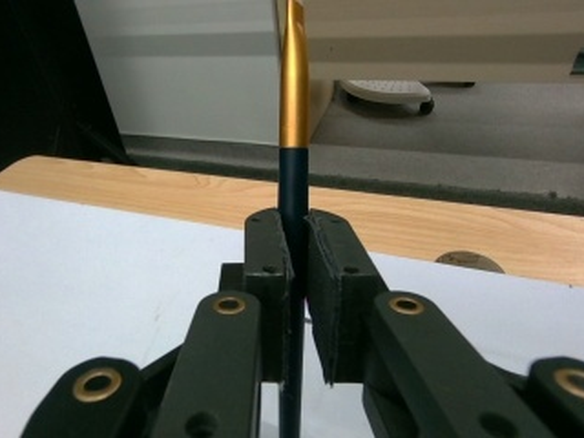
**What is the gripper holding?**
A slim dark blue and gold stick, like a pen or brush.

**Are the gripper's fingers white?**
No, they're black.

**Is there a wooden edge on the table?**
Yes, light wood.

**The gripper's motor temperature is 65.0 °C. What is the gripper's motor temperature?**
65.0 °C

**Range to the pen at (292, 117) (cm)?**
Around 9.4 cm.

